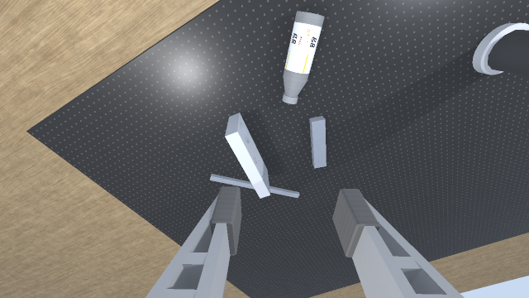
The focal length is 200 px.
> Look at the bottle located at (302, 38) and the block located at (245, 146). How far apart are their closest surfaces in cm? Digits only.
9
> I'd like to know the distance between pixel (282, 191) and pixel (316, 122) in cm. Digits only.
22
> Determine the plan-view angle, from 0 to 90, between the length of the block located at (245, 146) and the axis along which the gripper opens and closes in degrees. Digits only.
68
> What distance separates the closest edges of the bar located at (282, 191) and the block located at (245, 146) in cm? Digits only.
4
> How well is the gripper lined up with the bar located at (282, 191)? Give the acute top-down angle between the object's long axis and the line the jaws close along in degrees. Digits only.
18
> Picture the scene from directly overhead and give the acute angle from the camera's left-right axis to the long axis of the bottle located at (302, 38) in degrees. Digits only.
80
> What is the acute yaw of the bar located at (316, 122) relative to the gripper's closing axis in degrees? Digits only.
79
